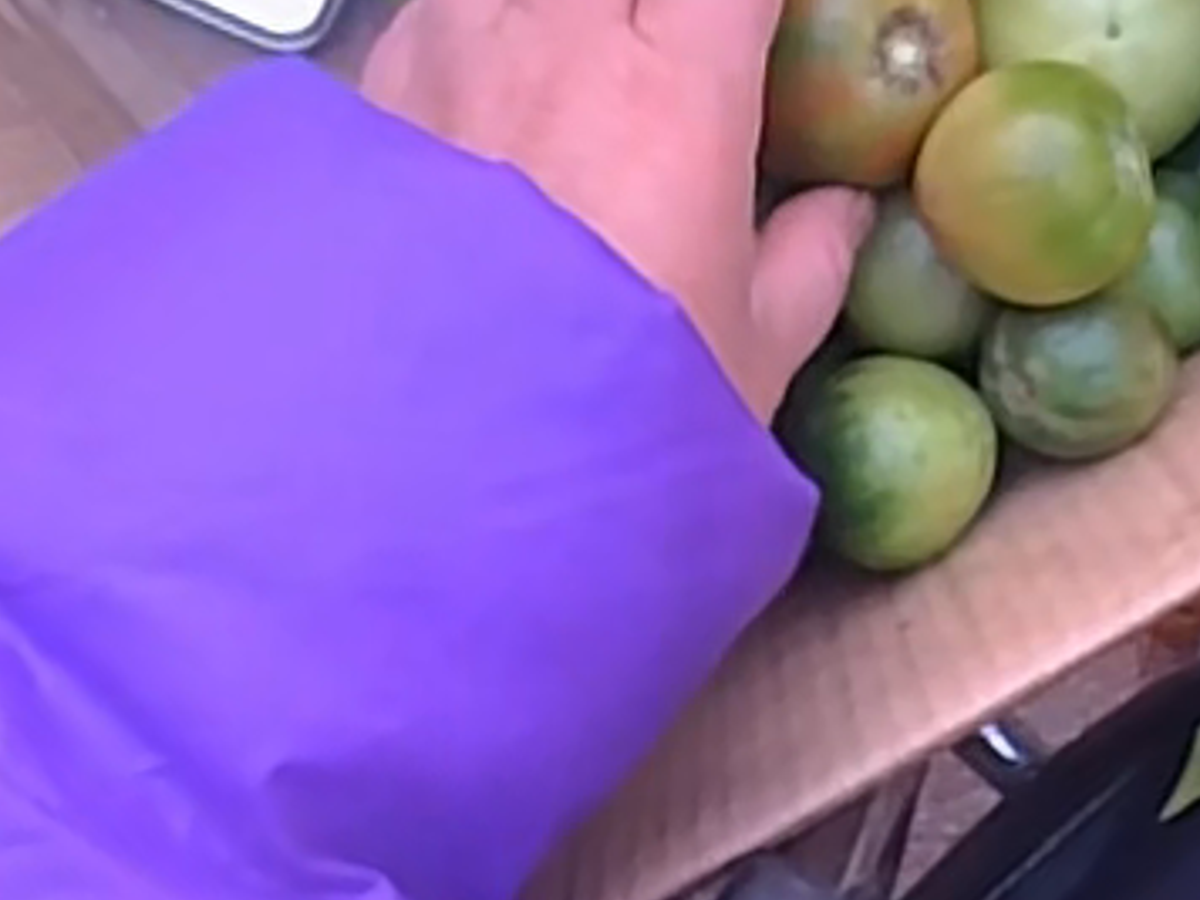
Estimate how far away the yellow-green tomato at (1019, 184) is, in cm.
35.6
